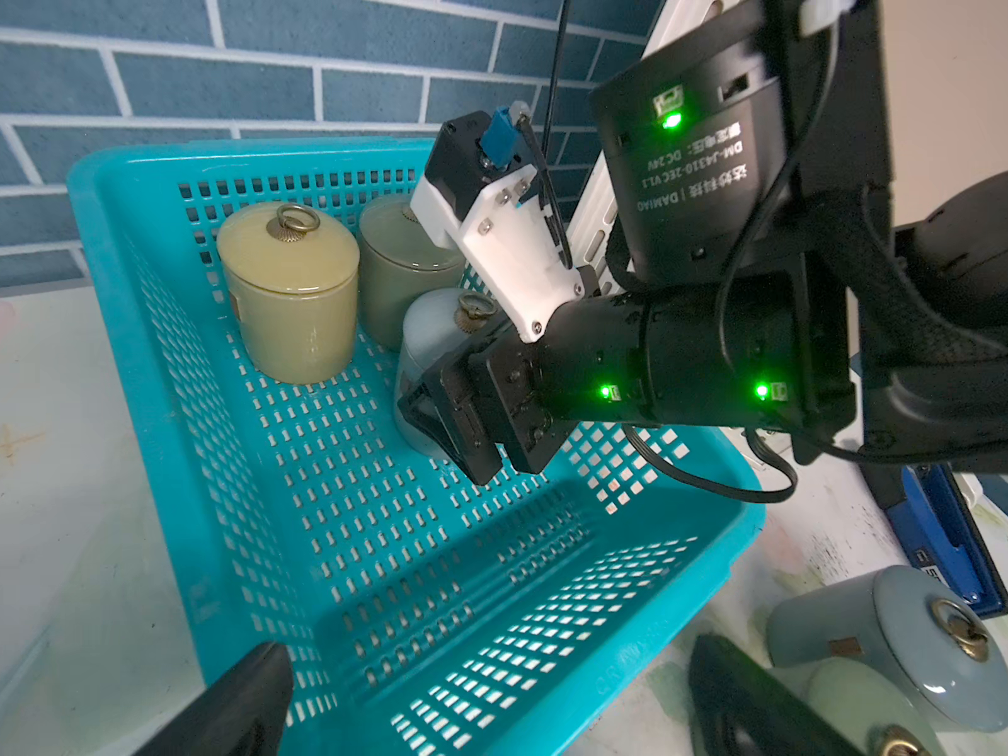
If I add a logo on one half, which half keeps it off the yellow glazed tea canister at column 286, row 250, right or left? right
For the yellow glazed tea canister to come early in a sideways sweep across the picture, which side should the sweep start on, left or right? left
